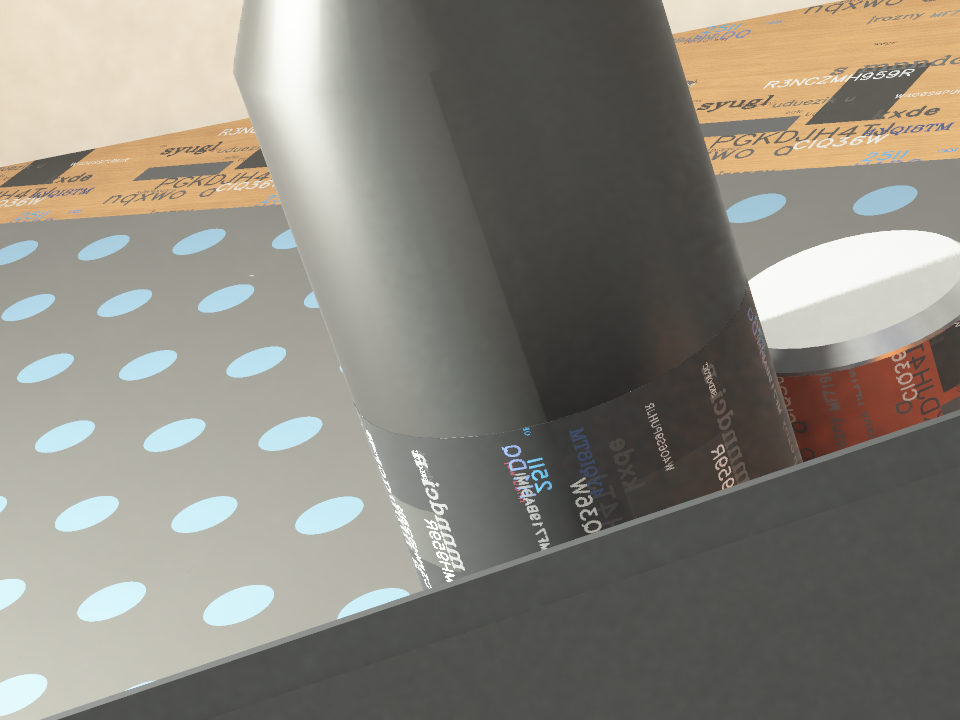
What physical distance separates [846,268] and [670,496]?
0.382 ft

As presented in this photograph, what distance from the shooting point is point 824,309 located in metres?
0.70

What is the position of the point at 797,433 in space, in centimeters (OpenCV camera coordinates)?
(7.2, 1.7, 69.8)

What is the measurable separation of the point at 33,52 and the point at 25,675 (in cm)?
284.2

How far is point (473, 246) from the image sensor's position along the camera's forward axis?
23.70 inches

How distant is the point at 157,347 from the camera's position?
1162 mm

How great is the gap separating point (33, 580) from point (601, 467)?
42.5 cm

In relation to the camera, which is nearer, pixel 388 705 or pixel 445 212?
pixel 388 705

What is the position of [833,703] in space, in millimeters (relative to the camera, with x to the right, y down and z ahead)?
(59, 57, 510)

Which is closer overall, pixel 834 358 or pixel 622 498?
pixel 622 498

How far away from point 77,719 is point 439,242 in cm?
13.4

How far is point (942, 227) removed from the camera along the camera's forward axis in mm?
1035

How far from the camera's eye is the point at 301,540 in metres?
0.97

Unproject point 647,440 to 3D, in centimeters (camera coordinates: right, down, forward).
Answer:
(3.4, 1.6, 62.2)

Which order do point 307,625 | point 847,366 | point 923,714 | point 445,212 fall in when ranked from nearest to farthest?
point 923,714 → point 445,212 → point 847,366 → point 307,625

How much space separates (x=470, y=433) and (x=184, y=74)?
309.4 centimetres

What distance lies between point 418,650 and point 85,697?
423 millimetres

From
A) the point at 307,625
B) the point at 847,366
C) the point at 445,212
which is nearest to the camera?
the point at 445,212

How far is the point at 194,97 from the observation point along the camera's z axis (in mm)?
3686

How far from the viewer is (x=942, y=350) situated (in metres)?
0.69

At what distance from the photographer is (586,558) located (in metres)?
0.52

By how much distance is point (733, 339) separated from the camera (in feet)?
2.08

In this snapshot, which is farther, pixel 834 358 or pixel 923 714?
pixel 834 358
